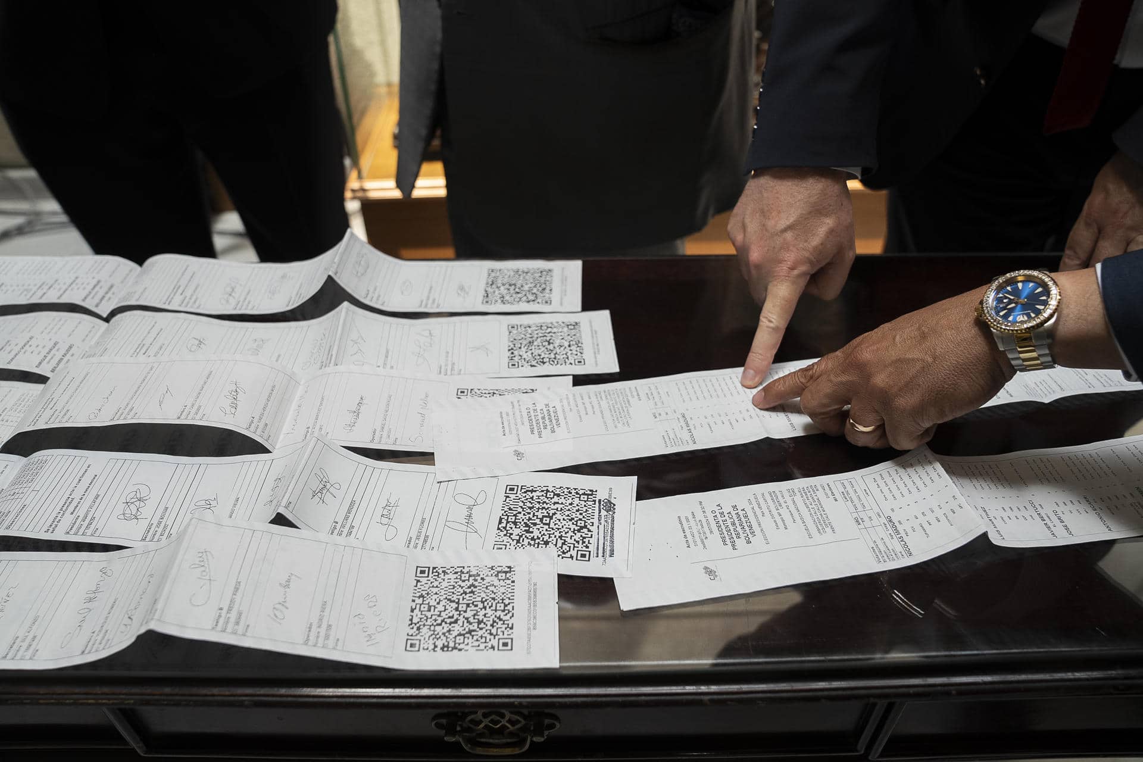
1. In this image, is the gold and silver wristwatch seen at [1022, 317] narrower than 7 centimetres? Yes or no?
yes
